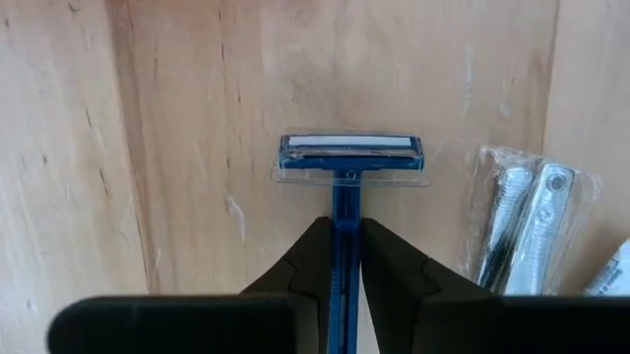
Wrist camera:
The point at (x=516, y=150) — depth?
0.104 metres

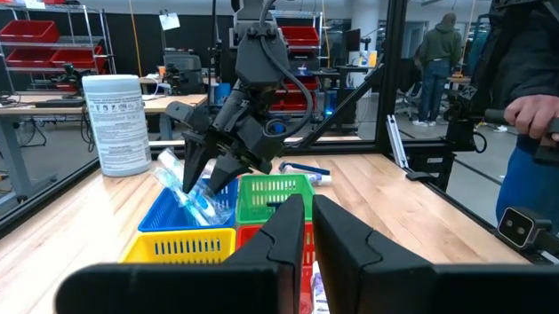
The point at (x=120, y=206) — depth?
0.508 metres

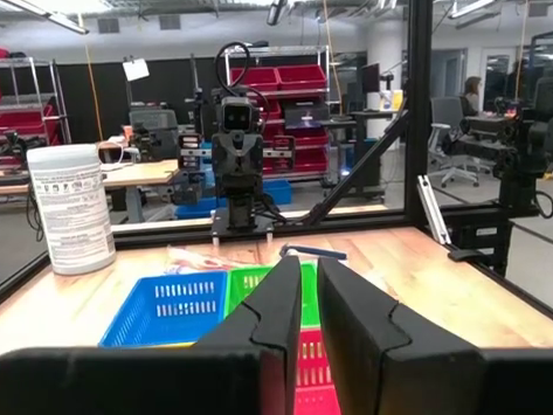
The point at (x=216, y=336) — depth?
0.063 metres

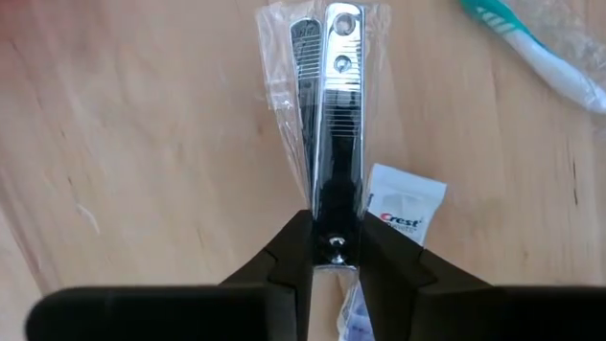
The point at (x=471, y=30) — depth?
0.136 metres

